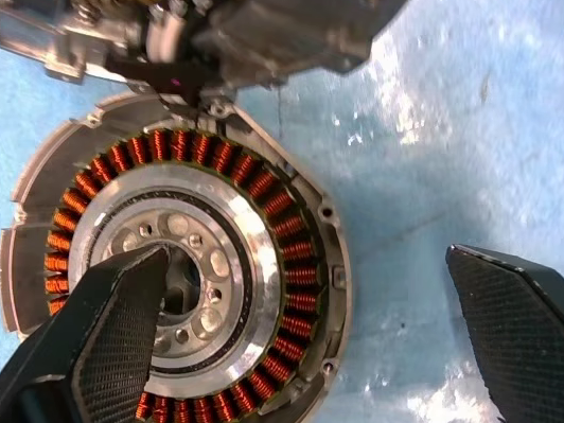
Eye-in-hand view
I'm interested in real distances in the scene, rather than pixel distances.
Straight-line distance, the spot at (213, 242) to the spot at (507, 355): 6.7 centimetres.
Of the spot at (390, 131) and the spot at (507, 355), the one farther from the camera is the spot at (390, 131).
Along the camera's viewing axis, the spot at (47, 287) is 11.4 centimetres out.
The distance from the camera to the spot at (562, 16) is 10.8 centimetres.
